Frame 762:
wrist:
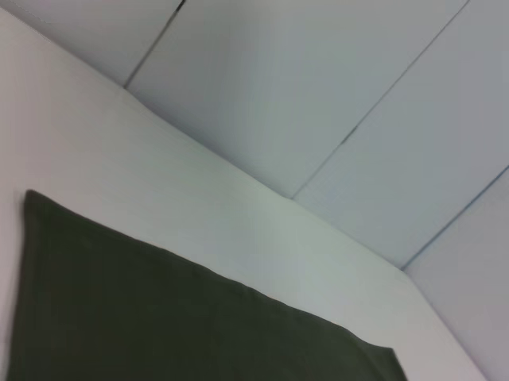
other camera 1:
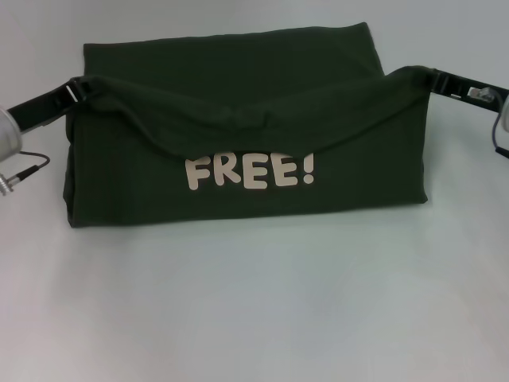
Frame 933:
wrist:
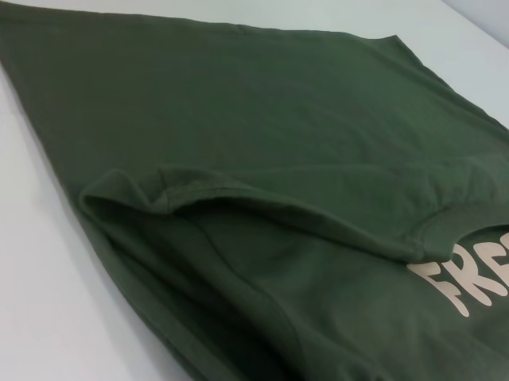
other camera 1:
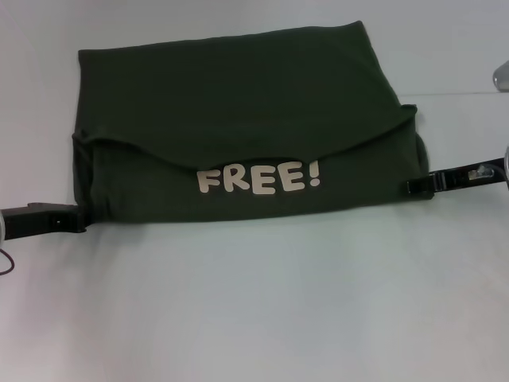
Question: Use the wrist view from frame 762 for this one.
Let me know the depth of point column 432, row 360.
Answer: Estimated at 75.0 centimetres.

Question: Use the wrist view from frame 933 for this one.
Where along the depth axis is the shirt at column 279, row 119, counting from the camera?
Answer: 39.2 centimetres or so.

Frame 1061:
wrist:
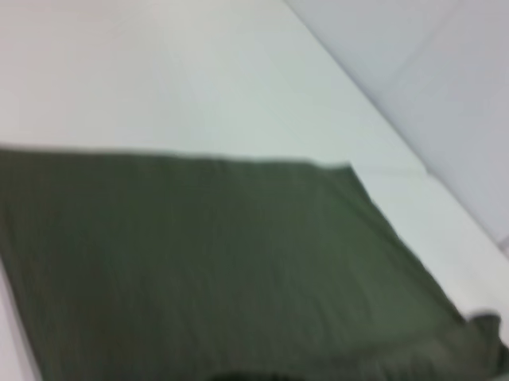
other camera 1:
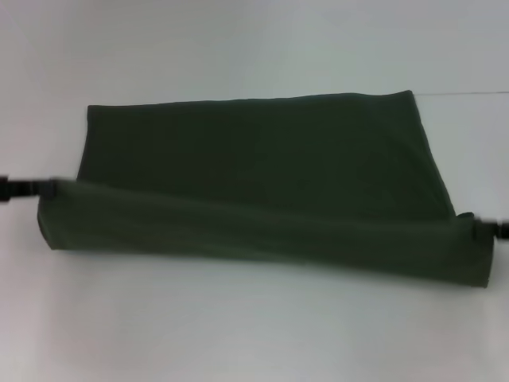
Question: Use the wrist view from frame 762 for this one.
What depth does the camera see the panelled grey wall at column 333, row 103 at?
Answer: It's about 85.1 centimetres away.

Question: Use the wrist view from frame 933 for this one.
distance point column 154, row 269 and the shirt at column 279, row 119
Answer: I get 19.3 centimetres.

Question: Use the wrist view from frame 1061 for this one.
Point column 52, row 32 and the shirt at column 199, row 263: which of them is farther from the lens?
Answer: Point column 52, row 32 is deeper.

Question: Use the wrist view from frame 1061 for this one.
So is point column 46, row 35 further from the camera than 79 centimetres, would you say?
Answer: No

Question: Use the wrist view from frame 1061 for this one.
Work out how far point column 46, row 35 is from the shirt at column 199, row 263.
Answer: Approximately 29.3 centimetres.

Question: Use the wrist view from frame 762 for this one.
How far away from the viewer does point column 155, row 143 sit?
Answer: Approximately 69.3 centimetres.

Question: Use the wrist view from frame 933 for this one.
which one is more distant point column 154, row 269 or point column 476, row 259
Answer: Point column 476, row 259, I'd say.

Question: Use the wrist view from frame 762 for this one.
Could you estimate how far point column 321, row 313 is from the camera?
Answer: It's 61.2 centimetres away.

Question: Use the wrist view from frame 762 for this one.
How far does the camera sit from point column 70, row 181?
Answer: It's roughly 46.1 centimetres from the lens.

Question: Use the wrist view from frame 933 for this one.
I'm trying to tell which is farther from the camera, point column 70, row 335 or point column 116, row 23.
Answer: Point column 116, row 23 sits farther back.

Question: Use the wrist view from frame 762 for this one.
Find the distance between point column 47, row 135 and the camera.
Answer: Roughly 49.9 centimetres from the viewpoint.

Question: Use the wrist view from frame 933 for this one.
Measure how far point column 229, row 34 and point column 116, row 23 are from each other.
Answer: Best guess: 11.5 centimetres.

